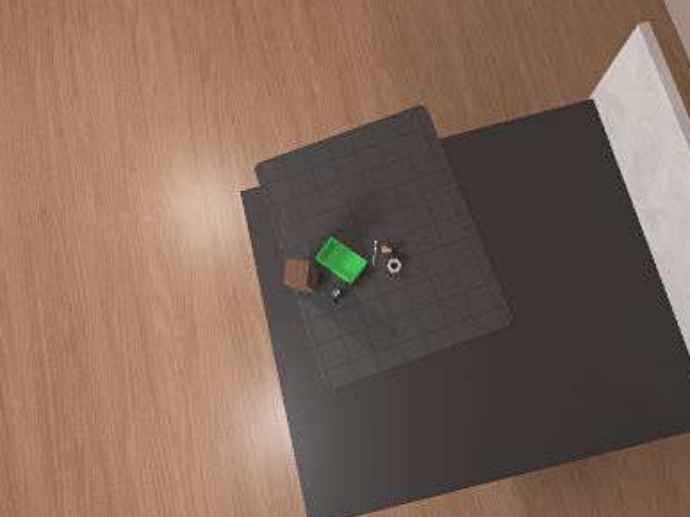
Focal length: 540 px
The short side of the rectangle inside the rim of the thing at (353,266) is 4.8 centimetres.
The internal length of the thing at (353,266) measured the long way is 8.6 centimetres.
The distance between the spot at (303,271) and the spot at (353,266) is 13.8 centimetres.
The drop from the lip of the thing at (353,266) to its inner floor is 0.8 centimetres.
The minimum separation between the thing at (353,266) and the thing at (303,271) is 1.5 centimetres.
